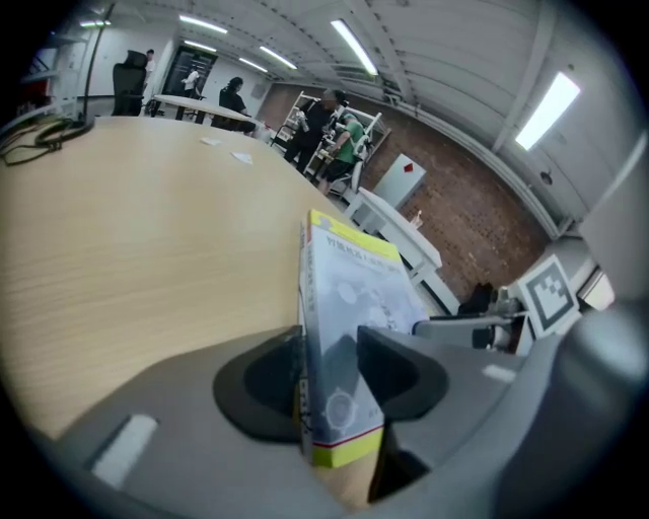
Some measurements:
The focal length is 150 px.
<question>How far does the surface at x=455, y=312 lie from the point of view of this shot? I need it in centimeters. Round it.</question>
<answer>229</answer>
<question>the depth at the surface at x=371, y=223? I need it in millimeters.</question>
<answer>2670</answer>
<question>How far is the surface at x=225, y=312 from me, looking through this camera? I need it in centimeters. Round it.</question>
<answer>9</answer>
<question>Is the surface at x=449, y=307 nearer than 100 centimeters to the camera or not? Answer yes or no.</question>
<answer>No</answer>
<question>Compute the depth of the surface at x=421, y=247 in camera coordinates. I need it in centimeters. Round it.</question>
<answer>87</answer>
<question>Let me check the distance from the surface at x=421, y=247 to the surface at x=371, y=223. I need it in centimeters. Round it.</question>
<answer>188</answer>
